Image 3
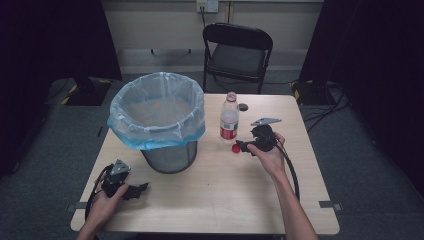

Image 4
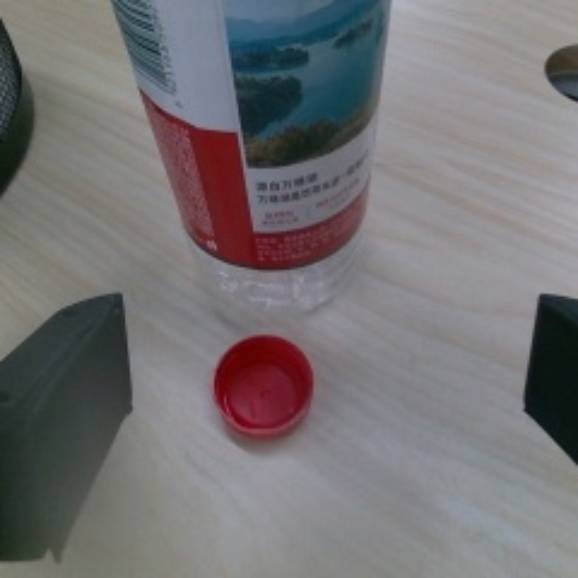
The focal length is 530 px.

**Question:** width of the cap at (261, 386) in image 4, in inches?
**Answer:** 1.3 in

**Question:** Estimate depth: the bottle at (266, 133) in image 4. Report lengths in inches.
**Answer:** 4.8 in

